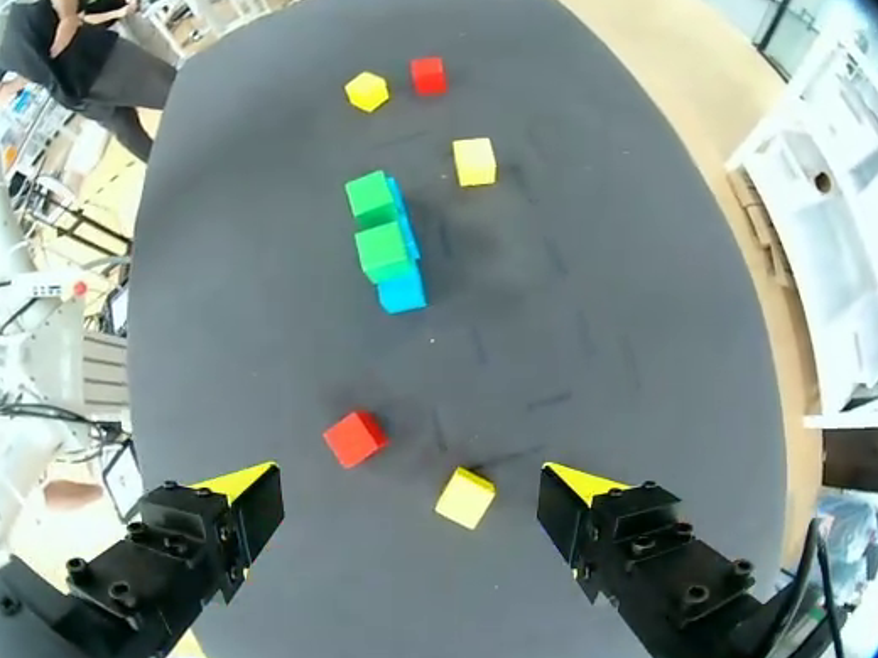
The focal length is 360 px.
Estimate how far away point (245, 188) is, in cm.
32.7
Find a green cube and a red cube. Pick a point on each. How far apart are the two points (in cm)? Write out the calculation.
Green cube: at (372, 204), depth ≈ 23.4 cm
Red cube: at (357, 436), depth ≈ 23.8 cm
Gap in the image plane ≈ 16.1 cm
Depth gap = 23.8 − 23.4 = 0.4 cm
Distance = √(gap in the image plane² + depth gap²) = √(16.1² + 0.4²) = 16.1 cm
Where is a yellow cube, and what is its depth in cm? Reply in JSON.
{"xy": [466, 498], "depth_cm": 22.1}
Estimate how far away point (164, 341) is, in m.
0.31
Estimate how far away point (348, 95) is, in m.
0.31
